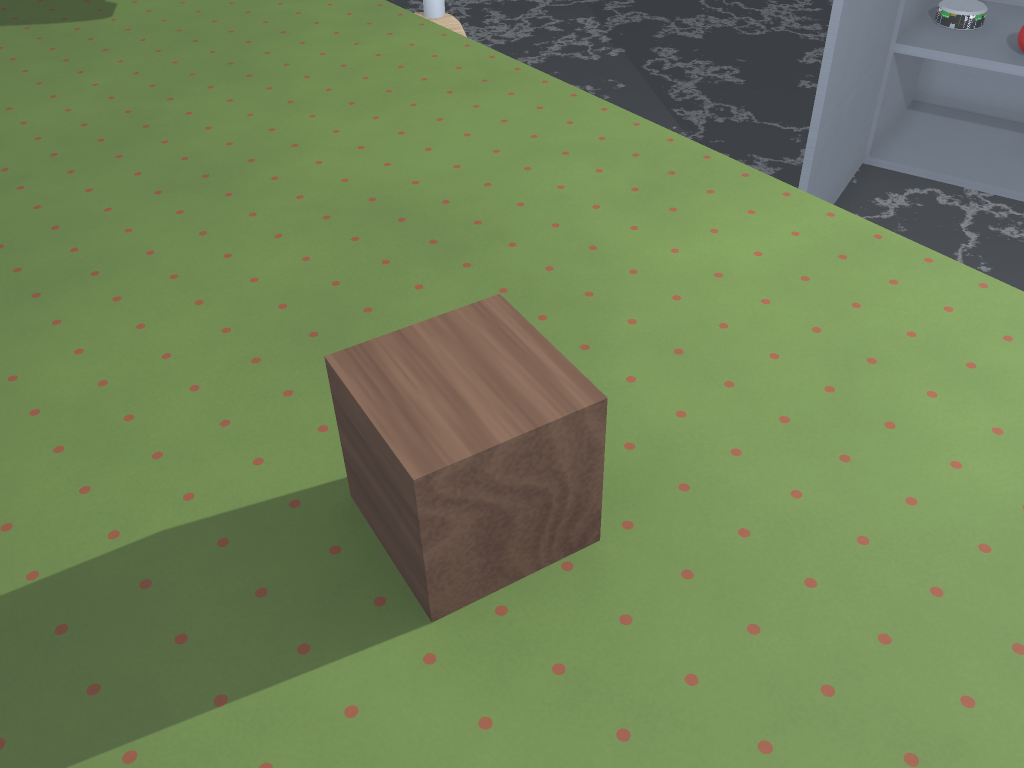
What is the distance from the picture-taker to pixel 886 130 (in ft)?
6.369

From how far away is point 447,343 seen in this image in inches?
7.29

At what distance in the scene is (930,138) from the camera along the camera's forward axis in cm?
193.5

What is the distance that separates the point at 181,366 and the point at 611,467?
0.368 ft

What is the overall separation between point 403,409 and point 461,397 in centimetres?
1.1

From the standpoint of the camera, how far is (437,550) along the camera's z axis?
0.561 feet

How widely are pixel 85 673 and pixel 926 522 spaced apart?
0.166m

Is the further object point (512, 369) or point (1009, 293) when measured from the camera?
point (1009, 293)

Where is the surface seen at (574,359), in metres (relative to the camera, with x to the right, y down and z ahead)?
(0.016, -0.006, 0.242)

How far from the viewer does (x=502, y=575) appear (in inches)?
7.31

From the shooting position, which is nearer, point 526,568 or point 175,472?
point 526,568

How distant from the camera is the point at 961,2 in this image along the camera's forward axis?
1.790 metres

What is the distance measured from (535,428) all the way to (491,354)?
22 millimetres

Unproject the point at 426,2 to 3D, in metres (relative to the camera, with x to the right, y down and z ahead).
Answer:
(-0.111, -0.496, 1.256)

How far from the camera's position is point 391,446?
0.537 feet

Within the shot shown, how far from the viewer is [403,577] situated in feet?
0.624

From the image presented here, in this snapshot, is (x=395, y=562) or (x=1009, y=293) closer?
(x=395, y=562)

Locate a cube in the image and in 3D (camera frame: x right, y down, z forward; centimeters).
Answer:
[470, 450], at (-0.7, 1.1, 16.3)
